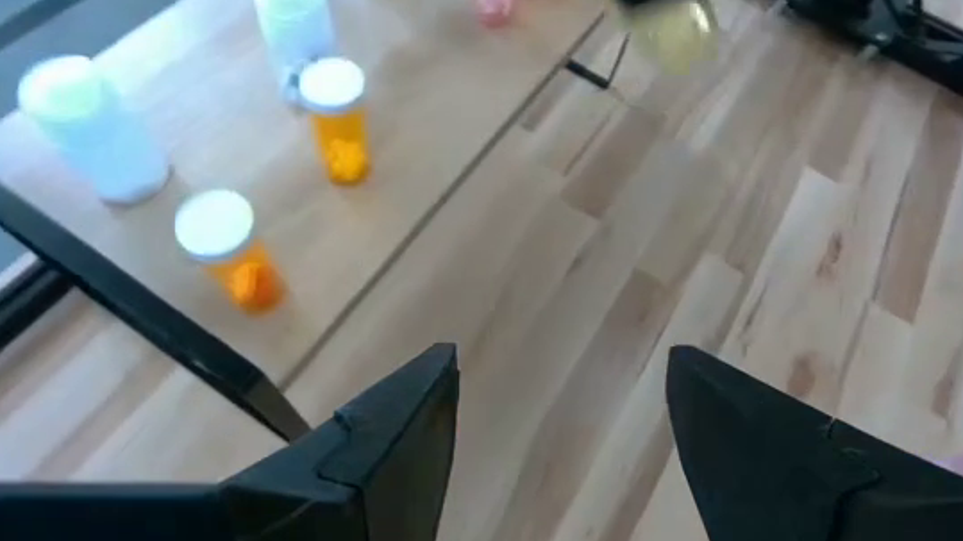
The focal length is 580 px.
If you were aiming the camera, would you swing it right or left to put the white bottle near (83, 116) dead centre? left
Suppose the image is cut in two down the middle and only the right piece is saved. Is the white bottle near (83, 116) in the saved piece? no
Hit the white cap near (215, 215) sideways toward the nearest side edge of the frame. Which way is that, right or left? left
